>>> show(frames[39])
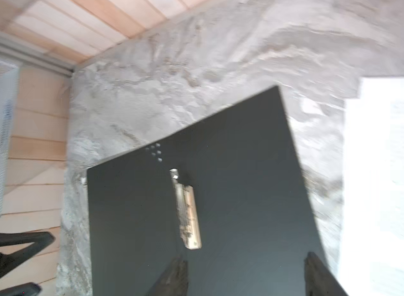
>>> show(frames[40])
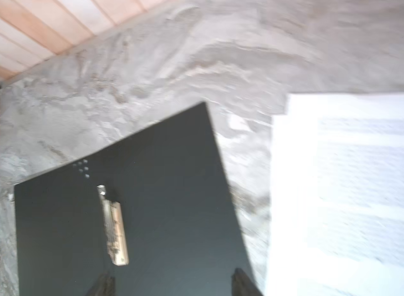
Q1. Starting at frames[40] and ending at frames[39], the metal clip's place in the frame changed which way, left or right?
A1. right

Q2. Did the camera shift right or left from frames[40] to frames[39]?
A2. left

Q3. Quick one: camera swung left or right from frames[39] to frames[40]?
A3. right

